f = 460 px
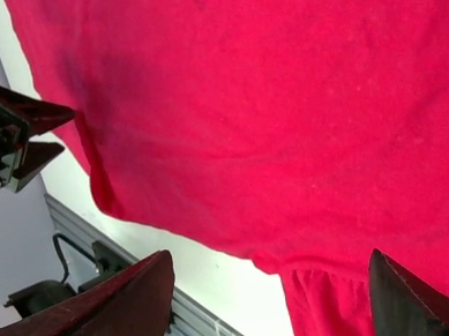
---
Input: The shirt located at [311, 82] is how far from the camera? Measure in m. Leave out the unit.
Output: 0.268
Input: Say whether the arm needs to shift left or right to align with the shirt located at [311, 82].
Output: right
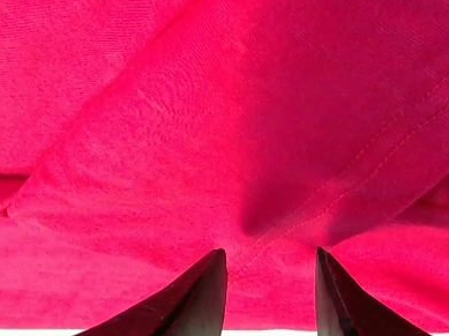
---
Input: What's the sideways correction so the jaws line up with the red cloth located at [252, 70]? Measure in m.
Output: left: 0.002
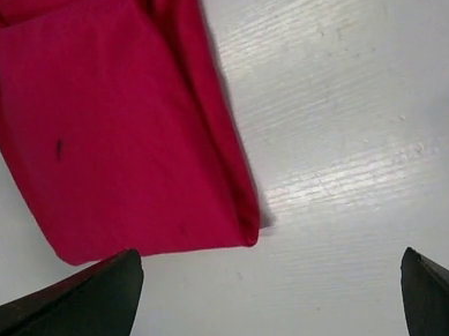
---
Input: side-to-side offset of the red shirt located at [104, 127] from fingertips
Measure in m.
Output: left: 0.134
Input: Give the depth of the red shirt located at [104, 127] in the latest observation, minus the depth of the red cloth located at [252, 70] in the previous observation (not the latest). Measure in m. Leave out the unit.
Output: 0.240
